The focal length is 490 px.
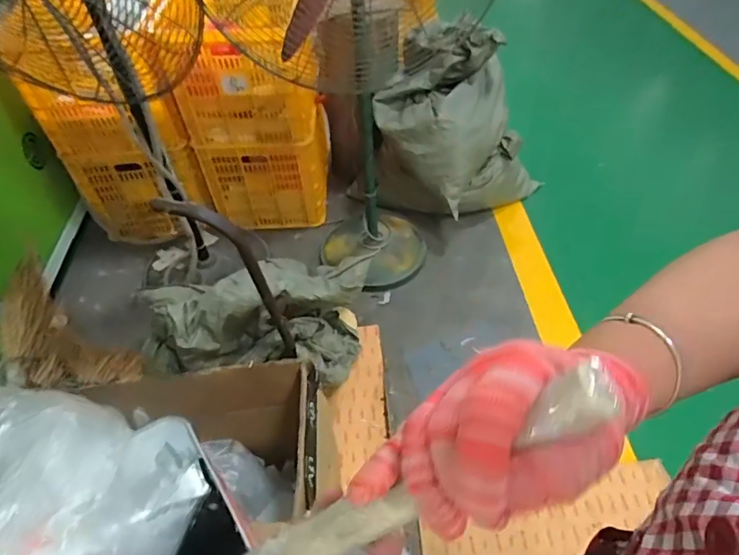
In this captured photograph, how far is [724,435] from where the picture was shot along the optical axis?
0.852 feet

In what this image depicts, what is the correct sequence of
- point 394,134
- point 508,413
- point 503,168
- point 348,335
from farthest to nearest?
point 503,168
point 394,134
point 348,335
point 508,413

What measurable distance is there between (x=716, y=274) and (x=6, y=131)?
191.5 cm

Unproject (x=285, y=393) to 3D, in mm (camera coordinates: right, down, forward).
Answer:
(-179, 257, 1082)

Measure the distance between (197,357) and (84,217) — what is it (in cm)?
109.4

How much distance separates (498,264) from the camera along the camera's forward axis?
179.7cm

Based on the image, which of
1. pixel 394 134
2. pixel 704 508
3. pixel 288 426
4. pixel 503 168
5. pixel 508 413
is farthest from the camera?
pixel 503 168

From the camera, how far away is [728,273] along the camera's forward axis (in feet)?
0.975

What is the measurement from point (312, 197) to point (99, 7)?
0.946 metres

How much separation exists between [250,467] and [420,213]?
1.286 meters

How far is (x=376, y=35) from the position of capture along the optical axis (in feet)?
5.835

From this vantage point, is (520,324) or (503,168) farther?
(503,168)

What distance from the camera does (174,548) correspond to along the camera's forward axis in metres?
0.370

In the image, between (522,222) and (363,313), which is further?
(522,222)

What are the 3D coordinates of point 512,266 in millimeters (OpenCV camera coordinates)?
(547, -37, 1815)

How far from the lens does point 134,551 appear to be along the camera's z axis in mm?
350

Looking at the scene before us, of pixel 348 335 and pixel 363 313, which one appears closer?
pixel 348 335

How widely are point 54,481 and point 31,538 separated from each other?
35 millimetres

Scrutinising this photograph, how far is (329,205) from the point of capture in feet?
6.934

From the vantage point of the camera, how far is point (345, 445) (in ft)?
4.341

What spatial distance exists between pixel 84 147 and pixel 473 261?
1.390m

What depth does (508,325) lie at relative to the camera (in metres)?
1.618

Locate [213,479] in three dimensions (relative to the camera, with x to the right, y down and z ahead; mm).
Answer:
(-133, 176, 426)
